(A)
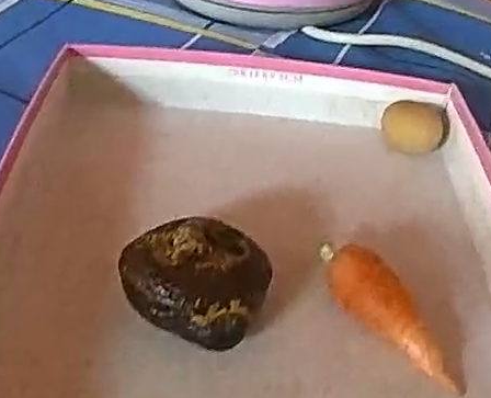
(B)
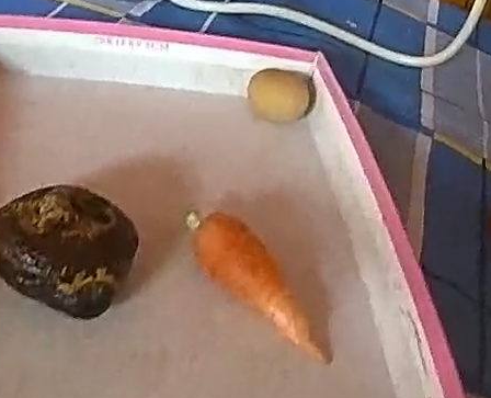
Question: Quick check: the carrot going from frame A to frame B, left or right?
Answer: Left.

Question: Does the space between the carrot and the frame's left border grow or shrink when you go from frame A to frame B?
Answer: Shrink.

